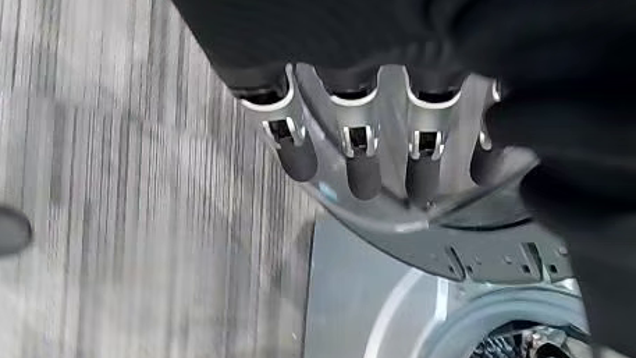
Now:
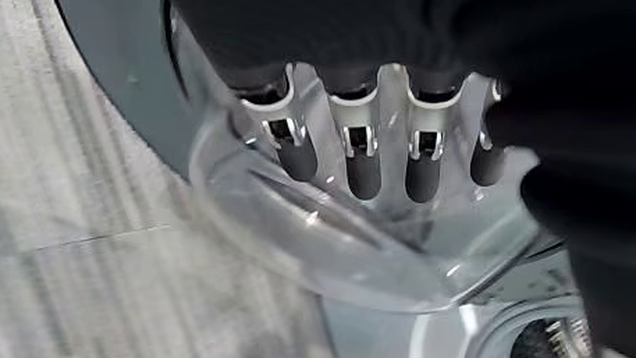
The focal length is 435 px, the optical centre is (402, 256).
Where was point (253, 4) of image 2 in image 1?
on the gripper
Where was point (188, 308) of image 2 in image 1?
[183, 213]
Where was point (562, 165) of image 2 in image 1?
on the gripper
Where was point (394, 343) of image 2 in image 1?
[360, 314]
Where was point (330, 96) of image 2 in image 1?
on the gripper
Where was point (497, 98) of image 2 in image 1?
on the gripper
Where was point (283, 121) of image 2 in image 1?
on the gripper
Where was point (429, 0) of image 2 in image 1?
on the gripper
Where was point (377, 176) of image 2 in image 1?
on the gripper
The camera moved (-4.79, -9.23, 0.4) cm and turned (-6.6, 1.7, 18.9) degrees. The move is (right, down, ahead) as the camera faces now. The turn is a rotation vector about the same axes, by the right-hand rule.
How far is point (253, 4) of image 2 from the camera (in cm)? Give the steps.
In image 1: it moves with the camera, so can't triangulate
Estimated depth: about 7.8 cm
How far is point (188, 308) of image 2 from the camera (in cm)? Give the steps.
In image 1: (183, 213)
Lens distortion: small
Without the rotation = (183, 213) rotated by (6.6, -1.7, -18.9) degrees = (154, 239)
Parallax in y = 239 - 308 = -69 px
Pixels from centre = 239 - 256 = -17 px
Depth = (focal length * move down - pixels from centre * move ahead) / parallax = (435 * (-9.23) - (-17) * 0.4) / (-69) = (-4015.05 - (-6.8)) / (-69) = -4008.25 / (-69) = 58.1 cm
